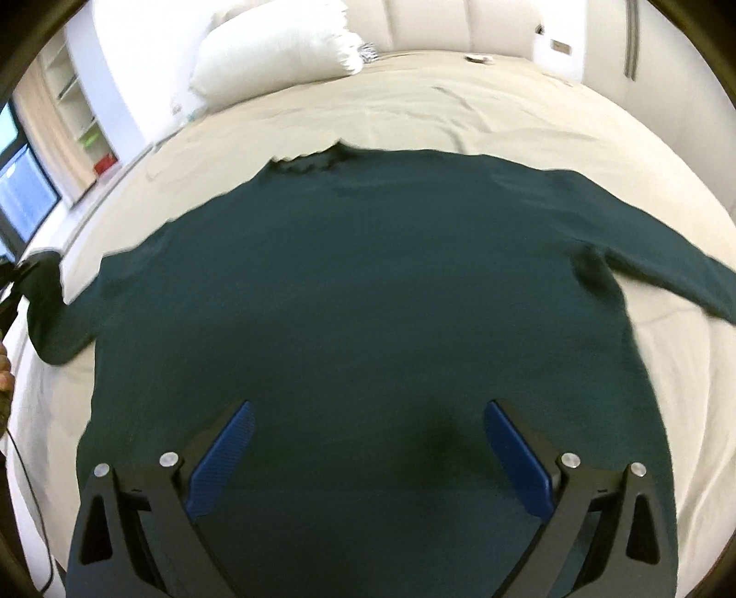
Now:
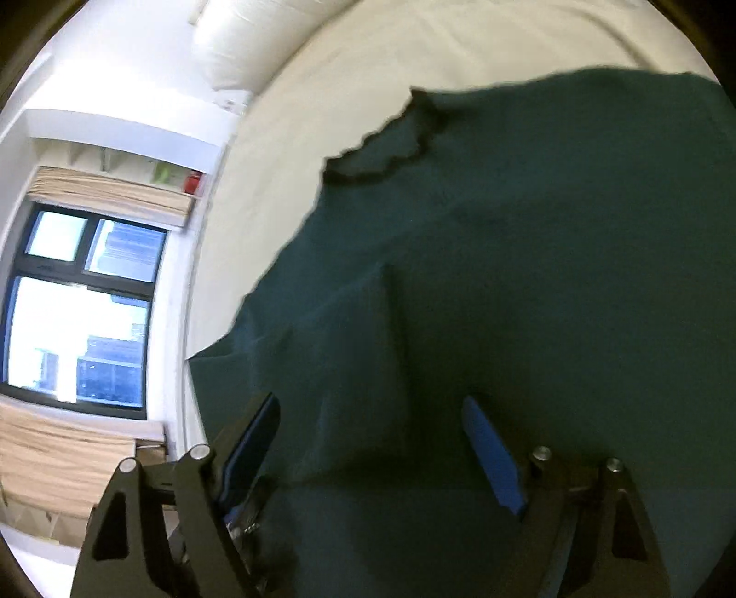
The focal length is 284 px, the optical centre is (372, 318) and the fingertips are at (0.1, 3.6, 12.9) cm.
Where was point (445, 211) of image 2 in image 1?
[327, 185]
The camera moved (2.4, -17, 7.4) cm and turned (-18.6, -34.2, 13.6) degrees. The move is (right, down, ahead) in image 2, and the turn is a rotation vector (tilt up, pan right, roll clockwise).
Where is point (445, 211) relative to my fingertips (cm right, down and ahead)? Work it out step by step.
Same point in image 1: (327, 185)
Lens distortion: too large to triangulate
Depth by eye ≈ 13.4 cm
Right of the camera ≈ 3.7 cm
Down from the camera ≈ -5.4 cm
From the fingertips = (right, down, depth) - fingertips = (3.7, -5.4, 13.4) - (0.1, 3.6, 12.9) = (3.6, -9.0, 0.5) cm
Is that point where the fingertips would close? no
